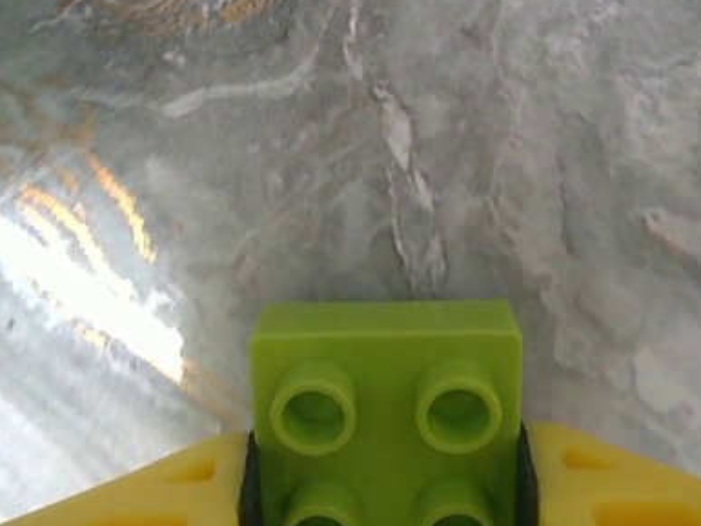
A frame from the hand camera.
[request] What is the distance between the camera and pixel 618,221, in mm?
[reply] 92
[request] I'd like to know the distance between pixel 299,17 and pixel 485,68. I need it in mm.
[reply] 24
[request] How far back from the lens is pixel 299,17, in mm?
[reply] 86
